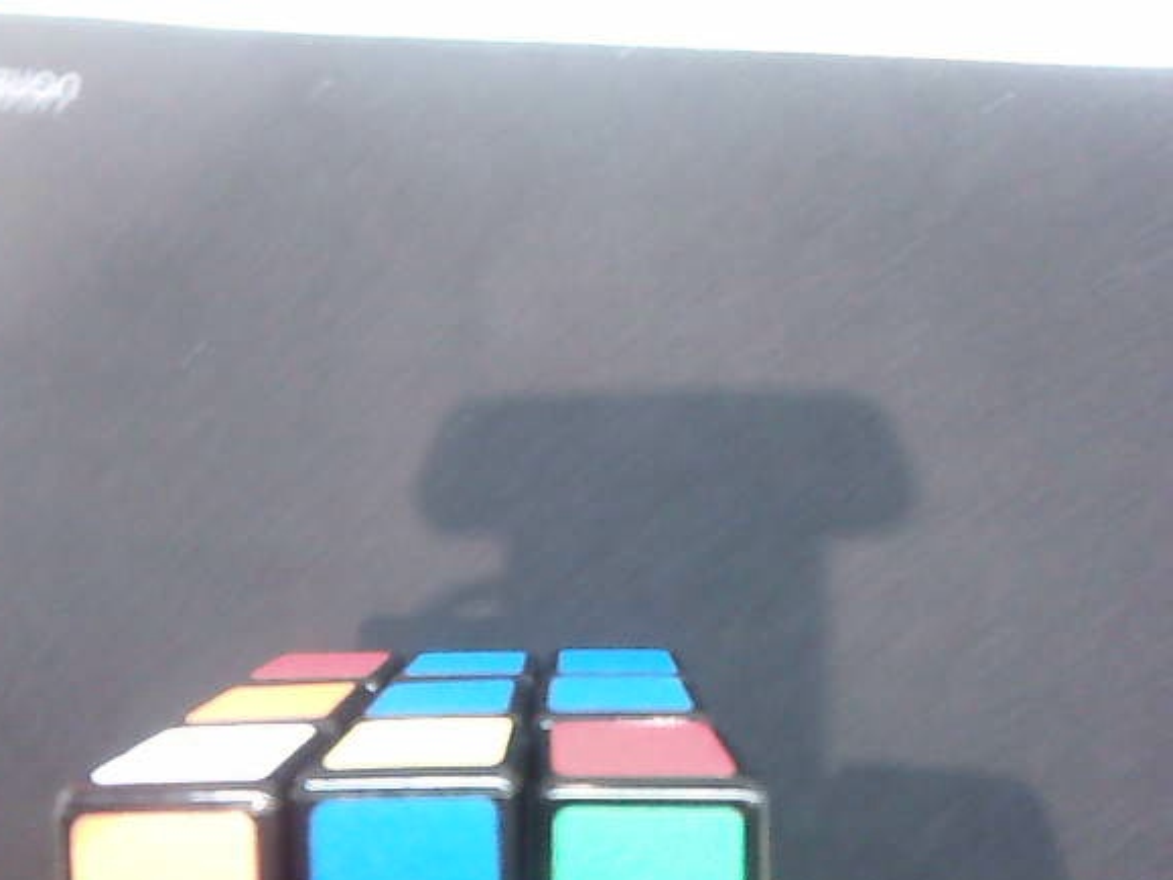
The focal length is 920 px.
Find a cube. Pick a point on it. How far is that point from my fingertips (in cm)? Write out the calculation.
Where the fingertips would meet: at (449, 842), depth ≈ 9.6 cm
Cube: at (173, 832), depth ≈ 7.7 cm
Forward = object depth − fingertip depth = 7.7 − 9.6 = -1.9 cm
Right of the fingertips ≈ -2.1 cm
Down from the fingertips ≈ -0.8 cm
Total distance = √(forward² + right² + down²) = √((-1.9)² + (-2.1)² + (-0.8)²) = 2.9 cm
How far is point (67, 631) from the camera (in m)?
0.180
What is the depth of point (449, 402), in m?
0.174
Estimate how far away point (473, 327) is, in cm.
17.6
